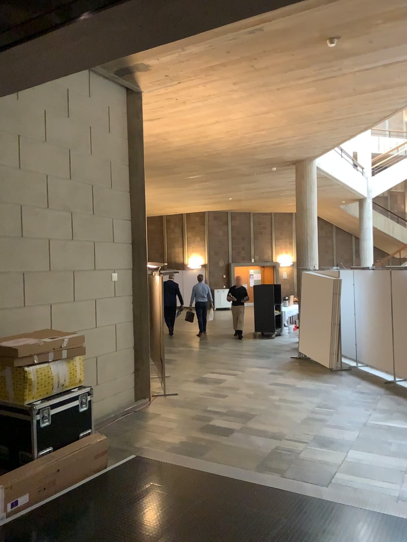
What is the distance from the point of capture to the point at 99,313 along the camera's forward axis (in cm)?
494

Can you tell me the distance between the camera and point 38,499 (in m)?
3.91

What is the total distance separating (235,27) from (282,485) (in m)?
3.87

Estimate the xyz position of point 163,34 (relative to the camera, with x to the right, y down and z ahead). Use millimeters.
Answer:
(-156, -896, 1718)

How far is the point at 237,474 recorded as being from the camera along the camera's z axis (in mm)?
4465

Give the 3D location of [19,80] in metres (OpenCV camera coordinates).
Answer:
(-0.87, -0.89, 2.12)

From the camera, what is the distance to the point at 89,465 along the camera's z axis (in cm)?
446

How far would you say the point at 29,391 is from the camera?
14.1 ft

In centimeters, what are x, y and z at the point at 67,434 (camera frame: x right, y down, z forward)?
(-137, 165, 452)

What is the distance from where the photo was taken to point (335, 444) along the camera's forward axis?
16.3 ft

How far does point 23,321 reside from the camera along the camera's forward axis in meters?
4.37

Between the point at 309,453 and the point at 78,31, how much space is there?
14.7 feet

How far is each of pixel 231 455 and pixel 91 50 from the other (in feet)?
13.7

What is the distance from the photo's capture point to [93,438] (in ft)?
15.0

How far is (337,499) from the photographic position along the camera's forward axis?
3.92 m

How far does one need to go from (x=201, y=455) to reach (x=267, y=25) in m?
4.24
